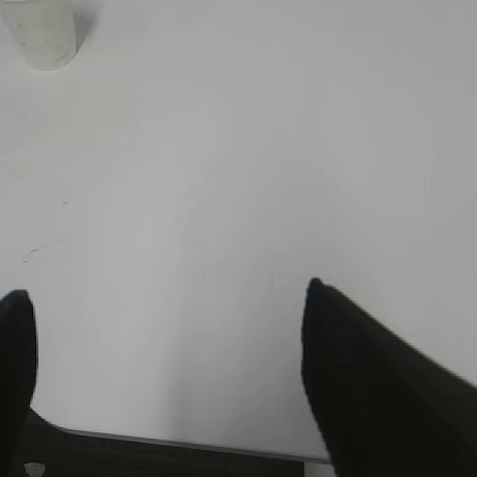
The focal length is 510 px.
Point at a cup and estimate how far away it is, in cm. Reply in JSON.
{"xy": [36, 8], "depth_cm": 44.5}
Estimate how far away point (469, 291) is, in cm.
34.9
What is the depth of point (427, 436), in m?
0.072
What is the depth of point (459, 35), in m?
0.503
